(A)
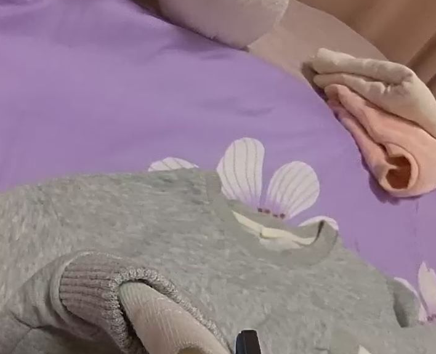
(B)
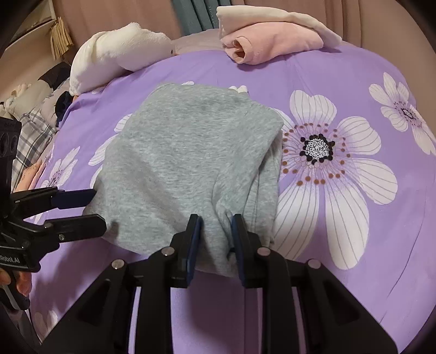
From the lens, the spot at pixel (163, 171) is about 0.149 m away.
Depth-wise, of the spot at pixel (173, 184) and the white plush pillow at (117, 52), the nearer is the spot at pixel (173, 184).
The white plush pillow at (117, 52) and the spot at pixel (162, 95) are 0.280 m apart.
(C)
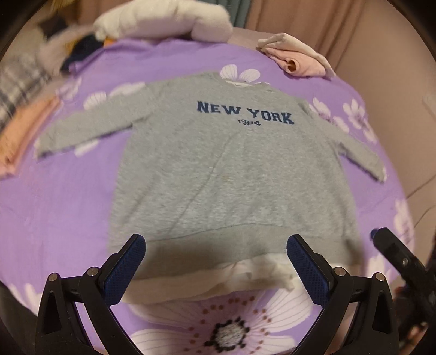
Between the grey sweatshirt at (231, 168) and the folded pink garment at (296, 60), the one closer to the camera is the grey sweatshirt.
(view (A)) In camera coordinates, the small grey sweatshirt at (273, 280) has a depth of 0.300 m.
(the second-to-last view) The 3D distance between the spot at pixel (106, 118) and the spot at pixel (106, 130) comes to 0.081 m.
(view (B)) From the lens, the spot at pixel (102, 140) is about 0.306 m away.
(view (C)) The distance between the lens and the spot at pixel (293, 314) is 0.153 m.
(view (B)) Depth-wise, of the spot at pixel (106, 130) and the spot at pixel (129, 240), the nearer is the spot at pixel (129, 240).
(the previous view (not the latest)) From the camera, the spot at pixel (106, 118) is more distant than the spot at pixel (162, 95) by 0.171 m.
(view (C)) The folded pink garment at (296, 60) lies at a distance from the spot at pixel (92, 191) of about 0.651 m.
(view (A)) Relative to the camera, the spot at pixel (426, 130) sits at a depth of 0.500 m.
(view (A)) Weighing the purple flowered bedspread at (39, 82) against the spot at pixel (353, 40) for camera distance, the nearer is the purple flowered bedspread at (39, 82).
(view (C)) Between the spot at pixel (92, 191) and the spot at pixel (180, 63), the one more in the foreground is the spot at pixel (92, 191).
